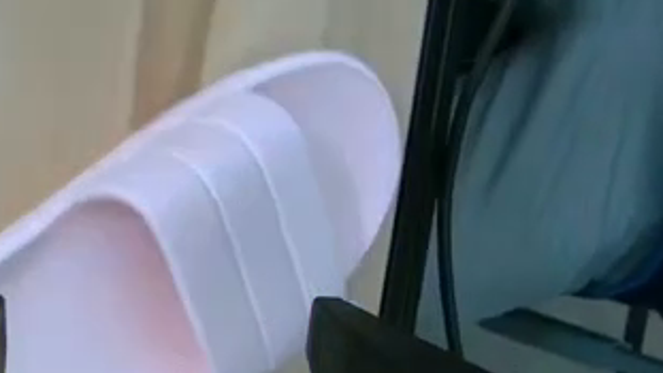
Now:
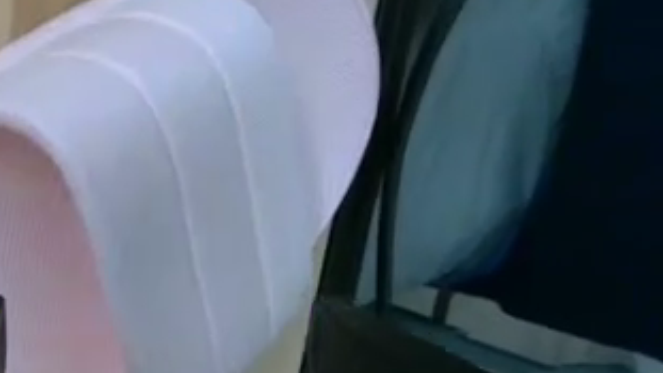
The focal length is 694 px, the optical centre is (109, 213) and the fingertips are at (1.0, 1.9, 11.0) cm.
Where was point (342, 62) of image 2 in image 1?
[368, 134]
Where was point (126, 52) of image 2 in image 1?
[196, 150]
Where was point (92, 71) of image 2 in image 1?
[173, 164]
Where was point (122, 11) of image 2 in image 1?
[196, 116]
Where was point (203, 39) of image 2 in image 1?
[247, 138]
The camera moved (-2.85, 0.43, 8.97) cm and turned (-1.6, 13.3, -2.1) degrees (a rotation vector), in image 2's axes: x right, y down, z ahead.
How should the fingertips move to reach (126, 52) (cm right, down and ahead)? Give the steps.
In image 1: (196, 150)
Lens distortion: small
Without the rotation = (196, 150) rotated by (1.6, -13.3, 2.1) degrees = (37, 131)
Disparity in x = 37 − 126 = -89 px
Pixels from centre = 37 − 109 = -72 px
Depth = (focal length × move right − pixels from centre × move ahead) / disparity = (694 × (-2.85) − (-72) × 8.97) / (-89) = (-1977.9 − (-645.84)) / (-89) = -1332.06 / (-89) = 15.0 cm
Right of the camera = (x − centre x) × depth / focal length = (126 − 109) × 15.0 / 694 = 0.4 cm
Down from the camera = (y − centre y) × depth / focal length = (52 − 213) × 15.0 / 694 = -3.5 cm
Offset = (right, down, depth) − fingertips = (0.4, -3.5, 15.0) − (1.0, 1.9, 11.0) = (-0.6, -5.4, 4.0) cm
Would the fingertips close on that exact spot? no
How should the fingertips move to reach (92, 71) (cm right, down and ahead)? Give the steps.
In image 1: (173, 164)
Lens distortion: small
Without the rotation = (173, 164) rotated by (1.6, -13.3, 2.1) degrees = (13, 144)
Disparity in x = 13 − 92 = -79 px
Pixels from centre = 13 − 109 = -96 px
Depth = (focal length × move right − pixels from centre × move ahead) / disparity = (694 × (-2.85) − (-96) × 8.97) / (-79) = (-1977.9 − (-861.12)) / (-79) = -1116.78 / (-79) = 14.1 cm
Right of the camera = (x − centre x) × depth / focal length = (92 − 109) × 14.1 / 694 = -0.3 cm
Down from the camera = (y − centre y) × depth / focal length = (71 − 213) × 14.1 / 694 = -2.9 cm
Offset = (right, down, depth) − fingertips = (-0.3, -2.9, 14.1) − (1.0, 1.9, 11.0) = (-1.3, -4.8, 3.1) cm
Would the fingertips close on that exact spot? no
